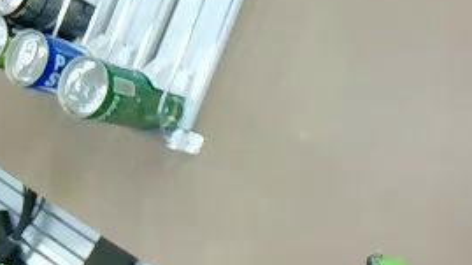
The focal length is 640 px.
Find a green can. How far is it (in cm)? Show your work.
Location: (102, 92)
Edge pixels: (112, 122), (129, 68)
Size in the image = √((129 − 112)² + (122 − 68)²) = 57 px
Real size ≈ 4.8 cm
Distance from the camera = focal length × real size / size in the image = 640 × 4.8 / 57 = 53.9 cm
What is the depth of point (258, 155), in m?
0.590
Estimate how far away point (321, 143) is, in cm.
56.5
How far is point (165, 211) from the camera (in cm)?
62.5
